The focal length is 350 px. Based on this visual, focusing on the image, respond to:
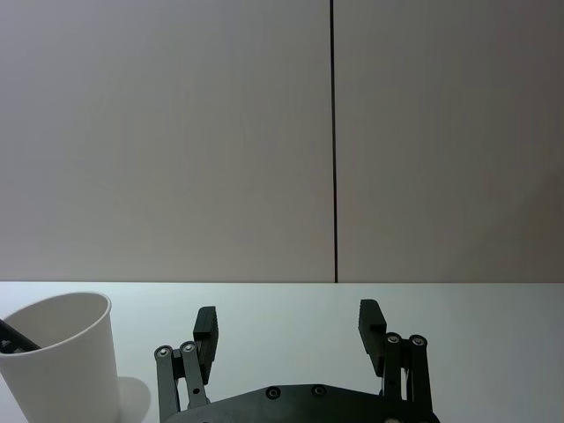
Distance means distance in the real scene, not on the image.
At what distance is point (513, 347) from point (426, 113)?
0.283 metres

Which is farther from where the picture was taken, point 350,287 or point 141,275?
point 141,275

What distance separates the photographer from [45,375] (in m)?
0.251

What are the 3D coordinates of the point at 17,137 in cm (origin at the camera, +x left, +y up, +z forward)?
(38.2, 10.7, 49.9)

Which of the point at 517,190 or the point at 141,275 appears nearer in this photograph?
the point at 517,190

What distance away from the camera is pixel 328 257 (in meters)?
0.511

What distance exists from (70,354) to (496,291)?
49.9cm

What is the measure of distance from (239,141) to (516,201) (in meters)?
0.373

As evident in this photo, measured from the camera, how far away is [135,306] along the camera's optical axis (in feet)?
1.629

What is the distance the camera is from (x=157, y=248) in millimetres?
541

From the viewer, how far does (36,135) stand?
49.5cm

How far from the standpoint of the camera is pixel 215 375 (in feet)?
1.192

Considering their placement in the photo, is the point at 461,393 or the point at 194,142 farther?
the point at 194,142

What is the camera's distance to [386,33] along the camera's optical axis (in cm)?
40.3

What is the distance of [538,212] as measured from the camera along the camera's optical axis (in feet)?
1.473

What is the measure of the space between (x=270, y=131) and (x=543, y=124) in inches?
13.02

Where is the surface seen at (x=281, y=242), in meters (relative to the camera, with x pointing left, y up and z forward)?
(-0.002, -0.046, 0.512)
